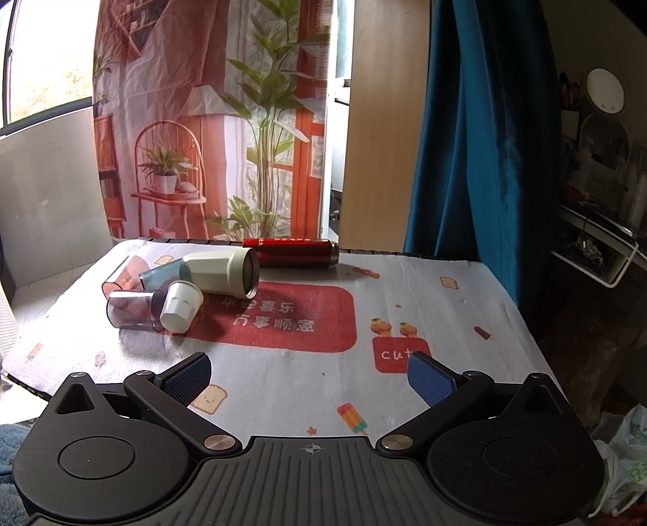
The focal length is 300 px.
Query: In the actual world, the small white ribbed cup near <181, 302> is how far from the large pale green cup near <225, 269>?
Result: Looks like 3.7 inches.
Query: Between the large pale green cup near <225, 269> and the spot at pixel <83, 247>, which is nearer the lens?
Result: That would be the large pale green cup near <225, 269>.
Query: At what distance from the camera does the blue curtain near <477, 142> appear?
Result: I'd say 19.9 inches.
